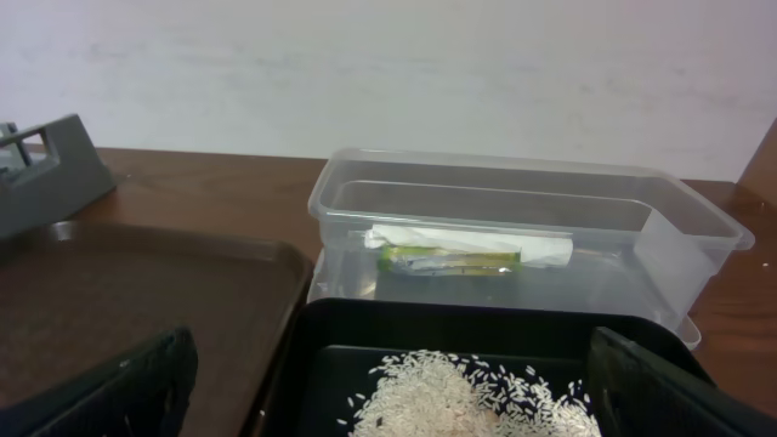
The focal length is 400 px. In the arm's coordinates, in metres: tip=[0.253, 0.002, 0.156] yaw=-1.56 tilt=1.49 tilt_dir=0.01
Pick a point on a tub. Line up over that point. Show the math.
Tub: at (522, 196)
Where the gripper would land: below the picture
Error right in the picture ≈ 0.136 m
Error up in the picture ≈ 0.290 m
Picture right, in the arm's axes = (cos(yaw), sin(yaw)) = (cos(-1.56), sin(-1.56)) = (0.011, -1.000)
Picture up, in the arm's axes = (-sin(yaw), cos(yaw)) = (1.000, 0.011)
Move = error right × picture right + error up × picture up = 0.136 × (0.011, -1.000) + 0.290 × (1.000, 0.011) = (0.291, -0.133) m
Target = tip + move = (0.253, 0.002) + (0.291, -0.133) = (0.544, -0.131) m
Distance to move = √(0.291² + (-0.133)²) = 0.320 m
Lined up to begin with (within 0.02 m)? 0.320 ≥ 0.02, so no
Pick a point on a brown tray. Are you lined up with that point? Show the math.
Brown tray: at (135, 305)
Where the gripper would land: below the picture
Error right in the picture ≈ -0.210 m
Error up in the picture ≈ 0.183 m
Picture right, in the arm's axes = (cos(yaw), sin(yaw)) = (cos(-1.56), sin(-1.56)) = (0.011, -1.000)
Picture up, in the arm's axes = (-sin(yaw), cos(yaw)) = (1.000, 0.011)
Move = error right × picture right + error up × picture up = -0.210 × (0.011, -1.000) + 0.183 × (1.000, 0.011) = (0.181, 0.212) m
Target = tip + move = (0.253, 0.002) + (0.181, 0.212) = (0.434, 0.214) m
Distance to move = √(0.181² + 0.212²) = 0.279 m
Lined up (within 0.02 m)? 0.279 ≥ 0.02, so no
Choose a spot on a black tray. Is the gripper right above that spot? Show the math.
Black tray: at (486, 318)
Where the gripper would land: below the picture
Error right in the picture ≈ 0.076 m
Error up in the picture ≈ 0.154 m
Picture right, in the arm's axes = (cos(yaw), sin(yaw)) = (cos(-1.56), sin(-1.56)) = (0.011, -1.000)
Picture up, in the arm's axes = (-sin(yaw), cos(yaw)) = (1.000, 0.011)
Move = error right × picture right + error up × picture up = 0.076 × (0.011, -1.000) + 0.154 × (1.000, 0.011) = (0.155, -0.074) m
Target = tip + move = (0.253, 0.002) + (0.155, -0.074) = (0.408, -0.072) m
Distance to move = √(0.155² + (-0.074)²) = 0.172 m
Lined up (within 0.02 m)? 0.172 ≥ 0.02, so no
